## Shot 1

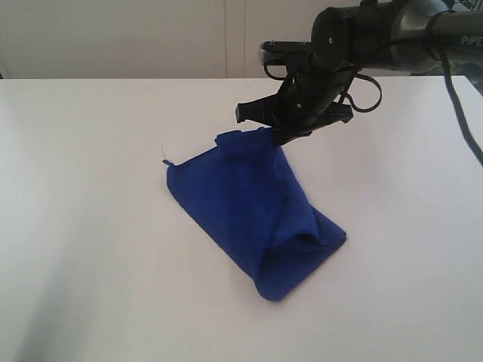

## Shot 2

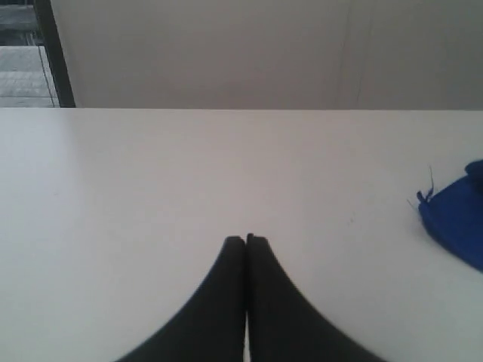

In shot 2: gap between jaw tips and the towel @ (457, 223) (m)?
0.385 m

